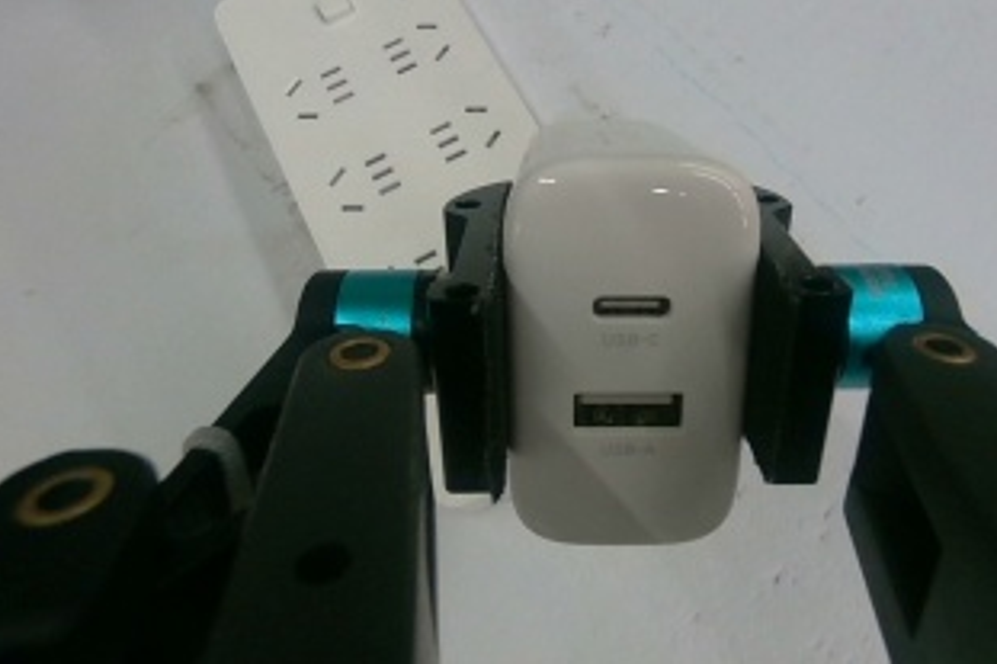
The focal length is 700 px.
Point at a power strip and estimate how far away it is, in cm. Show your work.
Location: (392, 104)
Endpoints: (277, 157), (492, 57)
Span in pixels = √((492 − 277)² + (157 − 57)²) = 237 px
Physical span ≈ 8.3 cm
Distance from the camera = focal length × physical span / span in pixels = 700 × 8.3 / 237 = 24.5 cm
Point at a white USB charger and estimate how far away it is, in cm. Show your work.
Location: (636, 344)
Endpoints: (511, 333), (748, 333)
Span in pixels = 748 − 511 = 237 px
Physical span ≈ 3.3 cm
Distance from the camera = focal length × physical span / span in pixels = 700 × 3.3 / 237 = 9.7 cm
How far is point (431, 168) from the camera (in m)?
0.235
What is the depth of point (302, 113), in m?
0.246
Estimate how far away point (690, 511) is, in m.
0.105
